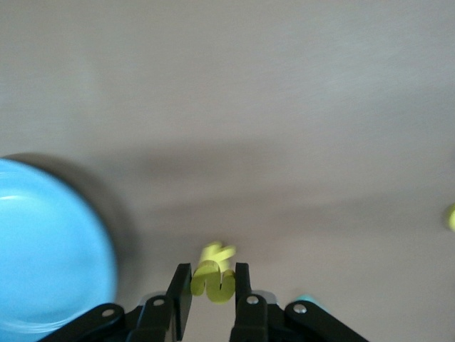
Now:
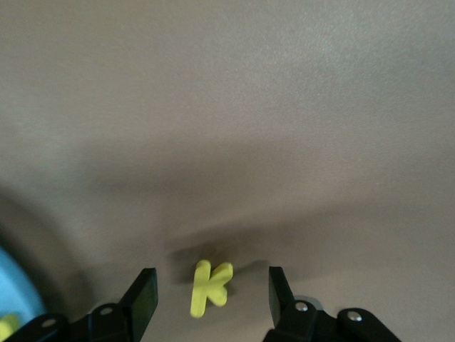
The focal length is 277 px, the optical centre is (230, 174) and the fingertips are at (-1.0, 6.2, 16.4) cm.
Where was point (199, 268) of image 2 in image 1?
[212, 246]
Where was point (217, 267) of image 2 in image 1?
[225, 245]
